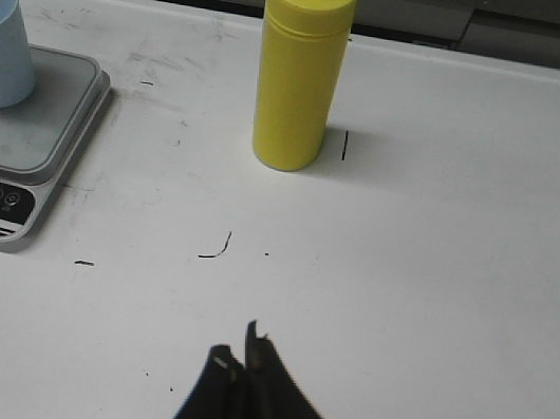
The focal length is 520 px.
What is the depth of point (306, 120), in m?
0.42
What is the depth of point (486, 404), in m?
0.37
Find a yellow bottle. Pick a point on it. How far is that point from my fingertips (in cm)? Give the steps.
Where the fingertips would meet: pixel (246, 383), depth ≈ 11.7 cm
Yellow bottle: pixel (305, 32), depth ≈ 34.5 cm
Ahead = object depth - fingertip depth = 34.5 - 11.7 = 22.8 cm
Right of the fingertips ≈ 4.5 cm
Down from the fingertips ≈ -17.0 cm
Total distance = √(ahead² + right² + down²) = √(22.8² + 4.5² + (-17.0)²) = 28.8 cm
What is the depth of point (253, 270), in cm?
42.4
